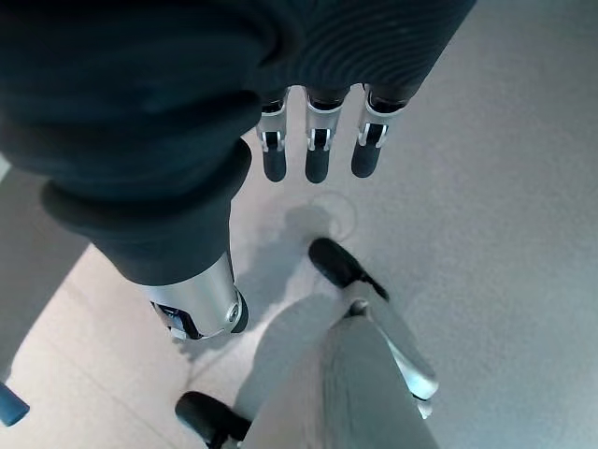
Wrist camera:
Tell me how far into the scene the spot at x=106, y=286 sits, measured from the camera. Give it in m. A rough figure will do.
The spot at x=106, y=286 sits about 0.69 m away.

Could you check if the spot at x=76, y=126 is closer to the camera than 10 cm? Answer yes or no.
yes

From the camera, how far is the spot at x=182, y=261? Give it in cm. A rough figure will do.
It's about 11 cm away.

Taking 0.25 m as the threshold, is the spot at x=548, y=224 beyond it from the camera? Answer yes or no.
yes

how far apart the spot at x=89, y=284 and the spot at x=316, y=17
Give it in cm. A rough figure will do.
80 cm or so.

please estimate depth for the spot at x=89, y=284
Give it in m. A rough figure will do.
Roughly 0.69 m from the viewpoint.

